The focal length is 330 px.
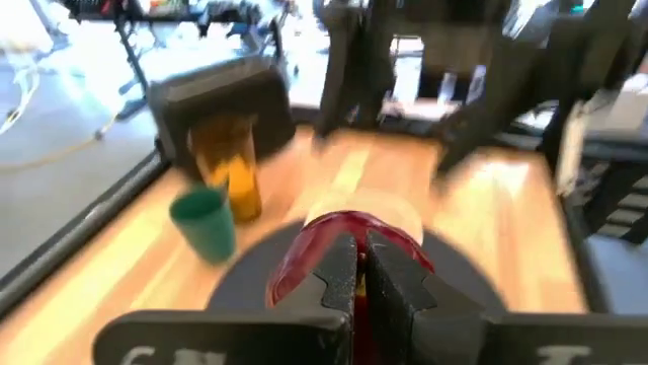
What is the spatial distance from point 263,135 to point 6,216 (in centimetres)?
209.5

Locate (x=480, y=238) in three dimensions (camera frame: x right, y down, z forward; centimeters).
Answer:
(23.9, 8.2, 50.8)

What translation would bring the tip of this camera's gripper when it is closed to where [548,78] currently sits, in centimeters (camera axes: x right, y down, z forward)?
(9.6, -7.1, 4.6)

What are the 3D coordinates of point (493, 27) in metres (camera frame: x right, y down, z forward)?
(0.090, -0.086, 0.176)

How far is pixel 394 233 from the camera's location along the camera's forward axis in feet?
0.390

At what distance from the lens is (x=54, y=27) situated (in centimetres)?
377.9

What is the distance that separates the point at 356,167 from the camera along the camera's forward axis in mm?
656

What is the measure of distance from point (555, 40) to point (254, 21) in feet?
6.785

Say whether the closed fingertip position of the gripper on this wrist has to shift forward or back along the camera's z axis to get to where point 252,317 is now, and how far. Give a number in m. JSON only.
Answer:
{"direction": "back", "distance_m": 0.074}

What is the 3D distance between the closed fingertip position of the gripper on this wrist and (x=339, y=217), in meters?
0.018

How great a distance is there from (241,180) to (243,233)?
93 mm

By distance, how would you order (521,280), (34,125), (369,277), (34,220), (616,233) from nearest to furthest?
1. (369,277)
2. (521,280)
3. (616,233)
4. (34,220)
5. (34,125)

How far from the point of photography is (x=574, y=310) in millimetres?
414

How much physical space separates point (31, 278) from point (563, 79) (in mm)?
648

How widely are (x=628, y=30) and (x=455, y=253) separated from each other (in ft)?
1.294

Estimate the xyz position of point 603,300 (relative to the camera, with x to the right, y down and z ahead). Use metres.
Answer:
(0.363, 0.150, 0.425)

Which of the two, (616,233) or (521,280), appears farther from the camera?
(616,233)

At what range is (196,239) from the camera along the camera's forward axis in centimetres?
44.7

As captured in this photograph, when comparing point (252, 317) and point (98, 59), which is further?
point (98, 59)

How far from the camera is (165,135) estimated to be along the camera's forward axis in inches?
21.73

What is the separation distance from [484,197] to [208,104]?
0.501 meters

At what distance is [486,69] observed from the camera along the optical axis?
0.171m

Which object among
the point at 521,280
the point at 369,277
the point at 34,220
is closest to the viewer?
the point at 369,277

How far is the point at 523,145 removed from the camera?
662 millimetres

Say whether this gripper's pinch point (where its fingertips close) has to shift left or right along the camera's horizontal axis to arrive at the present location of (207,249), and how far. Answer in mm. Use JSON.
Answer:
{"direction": "left", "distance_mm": 181}

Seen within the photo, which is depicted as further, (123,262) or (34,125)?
(34,125)

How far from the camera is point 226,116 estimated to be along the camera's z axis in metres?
0.569
